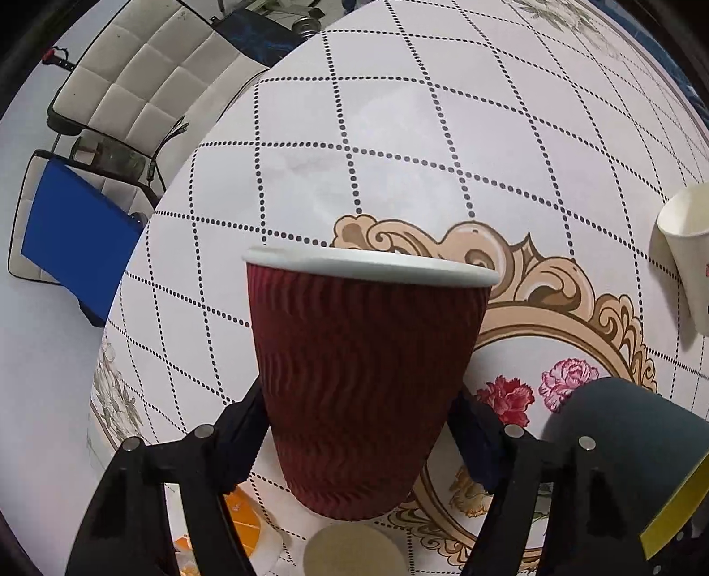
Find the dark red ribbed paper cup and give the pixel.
[364, 392]
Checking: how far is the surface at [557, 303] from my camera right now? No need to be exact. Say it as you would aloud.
Twelve centimetres.
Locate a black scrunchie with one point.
Not visible.
